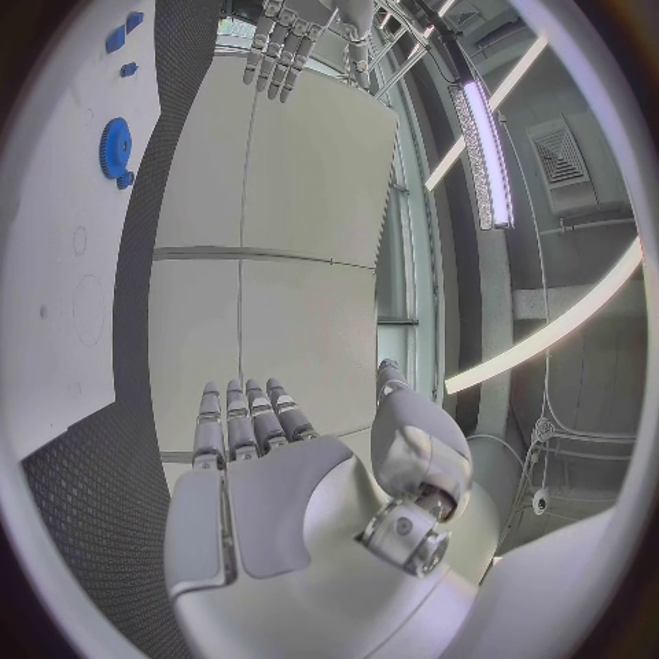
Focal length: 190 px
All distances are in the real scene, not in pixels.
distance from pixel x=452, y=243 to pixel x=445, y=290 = 1.6 ft
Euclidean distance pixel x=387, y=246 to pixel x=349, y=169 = 3.6 ft
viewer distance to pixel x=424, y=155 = 4.8 ft
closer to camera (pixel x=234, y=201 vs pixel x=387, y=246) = pixel x=234, y=201
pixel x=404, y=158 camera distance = 5.7 ft
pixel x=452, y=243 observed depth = 5.7 ft
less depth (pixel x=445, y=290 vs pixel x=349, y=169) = pixel x=349, y=169
